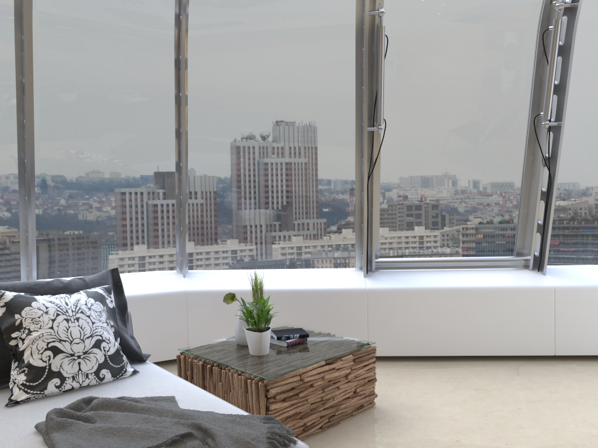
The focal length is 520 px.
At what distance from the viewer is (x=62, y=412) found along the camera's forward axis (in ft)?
6.67

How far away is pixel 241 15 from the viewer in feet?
13.7

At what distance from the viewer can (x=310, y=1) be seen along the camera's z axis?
4.10 m

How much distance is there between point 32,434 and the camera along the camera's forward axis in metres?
2.02

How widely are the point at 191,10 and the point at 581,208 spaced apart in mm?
3757

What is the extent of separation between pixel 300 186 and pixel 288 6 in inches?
59.0

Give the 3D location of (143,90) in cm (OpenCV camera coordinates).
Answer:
(-129, -111, 430)

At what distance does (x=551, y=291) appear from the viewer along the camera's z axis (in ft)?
14.0

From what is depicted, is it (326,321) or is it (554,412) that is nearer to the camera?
(554,412)

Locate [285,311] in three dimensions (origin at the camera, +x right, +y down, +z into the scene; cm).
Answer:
(-12, 75, 440)

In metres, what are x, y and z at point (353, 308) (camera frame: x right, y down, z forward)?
(0.46, 0.72, 4.37)

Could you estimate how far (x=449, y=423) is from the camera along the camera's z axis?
3126mm

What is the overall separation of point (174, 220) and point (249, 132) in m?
1.08

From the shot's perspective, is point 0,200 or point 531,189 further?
point 531,189

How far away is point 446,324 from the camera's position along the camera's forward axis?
14.2 feet

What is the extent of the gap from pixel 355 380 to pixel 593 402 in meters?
1.60

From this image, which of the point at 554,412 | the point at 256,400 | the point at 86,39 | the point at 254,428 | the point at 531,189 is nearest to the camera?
the point at 254,428

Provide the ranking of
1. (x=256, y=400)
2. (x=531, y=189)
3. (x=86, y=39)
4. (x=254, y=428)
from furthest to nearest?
1. (x=531, y=189)
2. (x=86, y=39)
3. (x=256, y=400)
4. (x=254, y=428)

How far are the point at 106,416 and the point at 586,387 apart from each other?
327 centimetres

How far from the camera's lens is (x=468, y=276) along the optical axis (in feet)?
14.8

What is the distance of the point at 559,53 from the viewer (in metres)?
4.08

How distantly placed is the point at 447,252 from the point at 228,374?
2.61m
